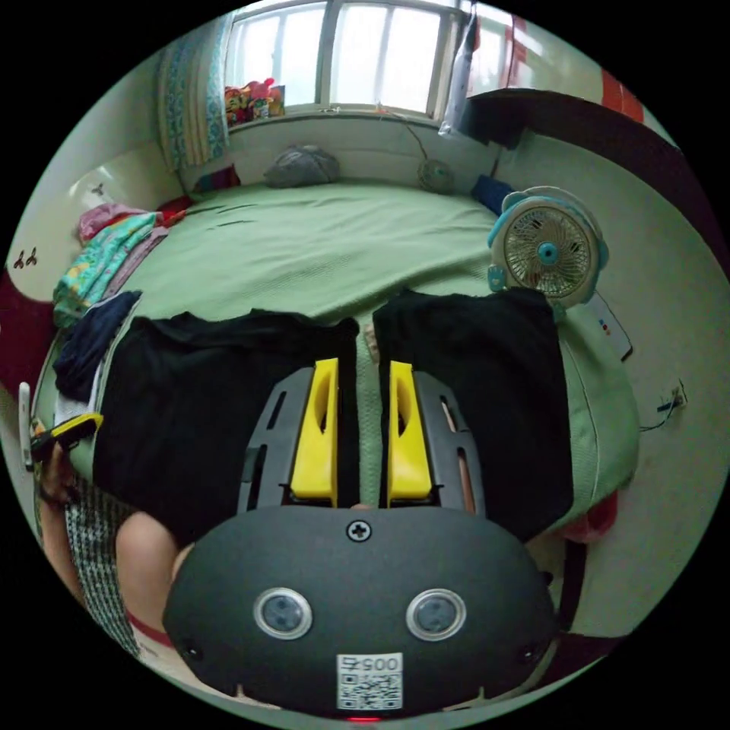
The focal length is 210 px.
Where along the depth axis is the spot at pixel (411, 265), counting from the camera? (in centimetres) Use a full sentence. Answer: In camera coordinates, the spot at pixel (411, 265) has a depth of 45.2 centimetres.
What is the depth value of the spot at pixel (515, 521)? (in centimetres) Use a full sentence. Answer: The camera sees the spot at pixel (515, 521) at a depth of 14.6 centimetres.
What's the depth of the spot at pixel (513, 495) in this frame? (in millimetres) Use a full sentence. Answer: The estimated depth of the spot at pixel (513, 495) from the camera is 159 millimetres.
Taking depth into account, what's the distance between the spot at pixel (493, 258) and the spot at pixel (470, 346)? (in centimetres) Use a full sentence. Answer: The vector from the spot at pixel (493, 258) to the spot at pixel (470, 346) has a length of 36.5 centimetres.
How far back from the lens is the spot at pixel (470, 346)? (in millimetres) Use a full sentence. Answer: From where the picture was taken, the spot at pixel (470, 346) is about 229 millimetres away.
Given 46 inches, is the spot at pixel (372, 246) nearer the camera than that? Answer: Yes
